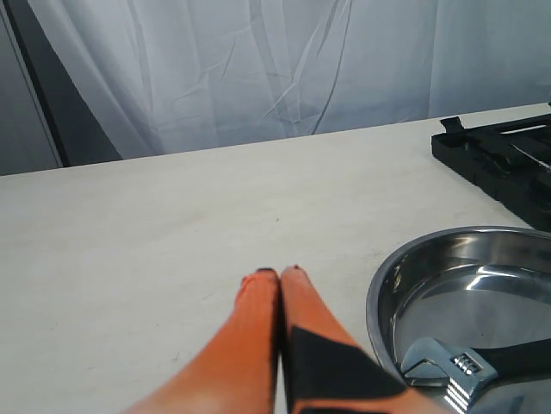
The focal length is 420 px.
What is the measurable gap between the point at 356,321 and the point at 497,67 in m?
0.697

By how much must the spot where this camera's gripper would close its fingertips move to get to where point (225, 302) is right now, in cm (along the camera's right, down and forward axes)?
(-4.8, 7.6, 28.3)

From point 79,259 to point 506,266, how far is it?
0.441m

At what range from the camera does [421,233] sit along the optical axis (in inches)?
18.81

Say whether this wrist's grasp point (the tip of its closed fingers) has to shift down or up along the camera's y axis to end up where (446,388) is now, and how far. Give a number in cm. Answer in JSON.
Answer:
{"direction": "down", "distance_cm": 9.6}

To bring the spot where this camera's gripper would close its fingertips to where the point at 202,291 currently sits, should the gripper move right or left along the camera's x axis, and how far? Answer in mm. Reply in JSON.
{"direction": "left", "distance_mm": 72}

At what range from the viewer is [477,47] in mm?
826

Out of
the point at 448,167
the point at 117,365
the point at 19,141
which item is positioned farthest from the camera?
the point at 19,141

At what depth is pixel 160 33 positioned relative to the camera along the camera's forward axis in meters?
0.724

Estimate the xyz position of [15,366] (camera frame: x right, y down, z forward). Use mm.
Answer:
(-211, 146, 348)

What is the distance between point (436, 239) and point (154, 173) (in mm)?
442

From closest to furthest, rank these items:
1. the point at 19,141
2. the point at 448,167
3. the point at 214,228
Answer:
1. the point at 214,228
2. the point at 448,167
3. the point at 19,141

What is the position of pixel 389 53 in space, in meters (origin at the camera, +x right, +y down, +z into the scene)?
(0.217, -0.252, 0.801)

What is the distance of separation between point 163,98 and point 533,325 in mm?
652

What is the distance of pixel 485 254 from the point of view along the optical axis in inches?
15.73

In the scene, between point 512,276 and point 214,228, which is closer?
point 512,276

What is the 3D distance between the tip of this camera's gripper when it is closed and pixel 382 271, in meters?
0.247

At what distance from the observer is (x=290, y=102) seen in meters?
0.815

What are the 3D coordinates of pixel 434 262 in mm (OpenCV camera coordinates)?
(148, 69, 394)

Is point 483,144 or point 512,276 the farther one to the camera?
point 483,144

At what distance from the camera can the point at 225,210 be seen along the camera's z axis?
1.812 ft

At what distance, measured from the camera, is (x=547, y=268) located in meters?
0.383

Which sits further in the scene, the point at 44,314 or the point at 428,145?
the point at 428,145

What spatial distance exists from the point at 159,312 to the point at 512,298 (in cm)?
31.8

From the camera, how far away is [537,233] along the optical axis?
0.387 metres

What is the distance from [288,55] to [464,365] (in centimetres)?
61.9

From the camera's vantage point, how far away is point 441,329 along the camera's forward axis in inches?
13.93
